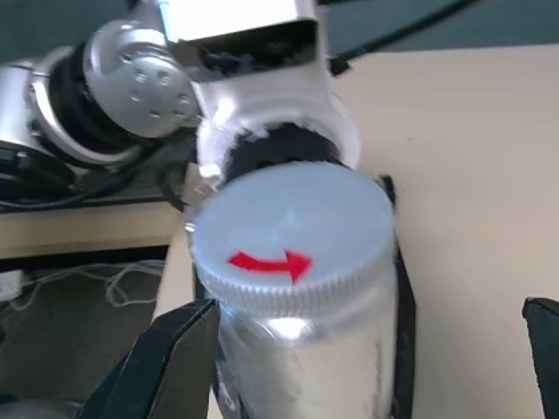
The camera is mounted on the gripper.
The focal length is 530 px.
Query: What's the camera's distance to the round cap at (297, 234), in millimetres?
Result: Depth: 134 millimetres.
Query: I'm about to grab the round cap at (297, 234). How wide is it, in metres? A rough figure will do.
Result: My estimate is 0.05 metres.
